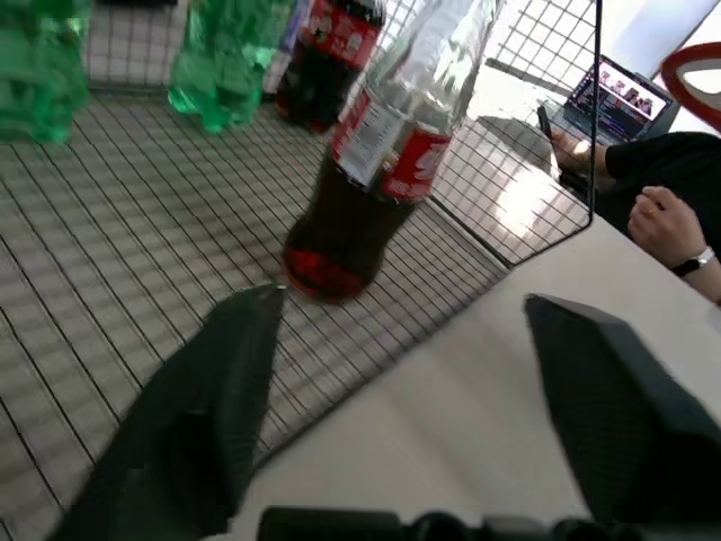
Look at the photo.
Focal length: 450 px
Question: The surface at x=197, y=301 or the surface at x=710, y=157, farther from camera?
Answer: The surface at x=710, y=157

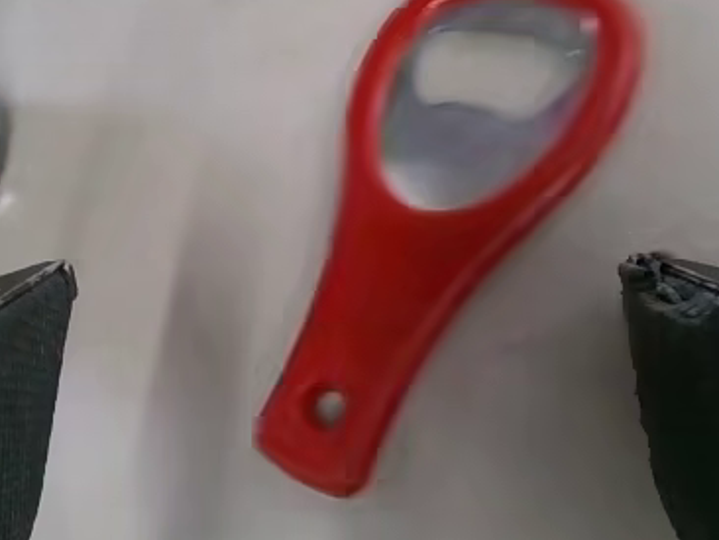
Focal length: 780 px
Question: The surface at x=272, y=315 or the surface at x=63, y=114, farther from camera?
Answer: The surface at x=63, y=114

